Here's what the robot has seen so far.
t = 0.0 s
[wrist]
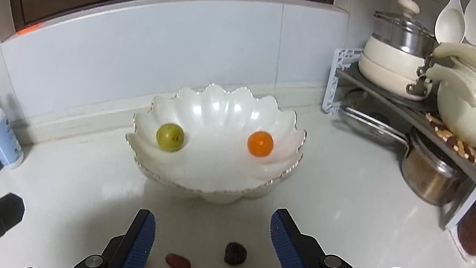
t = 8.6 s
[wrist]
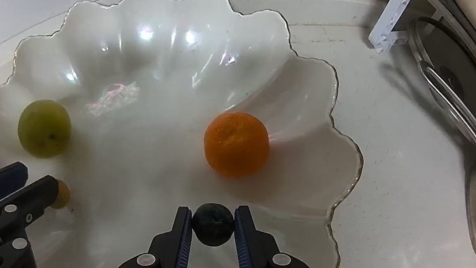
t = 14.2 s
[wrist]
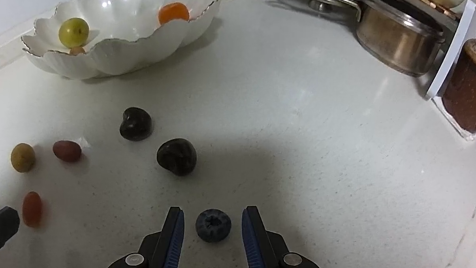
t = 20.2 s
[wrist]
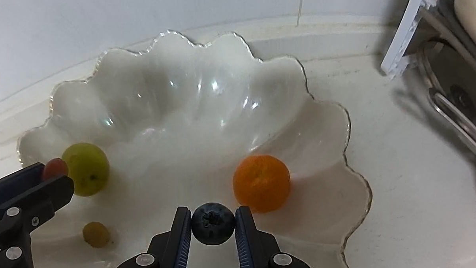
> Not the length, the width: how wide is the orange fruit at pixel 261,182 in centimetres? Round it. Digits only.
4
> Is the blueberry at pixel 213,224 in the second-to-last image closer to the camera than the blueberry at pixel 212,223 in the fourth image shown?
no
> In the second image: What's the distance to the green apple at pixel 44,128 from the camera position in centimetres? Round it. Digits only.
15
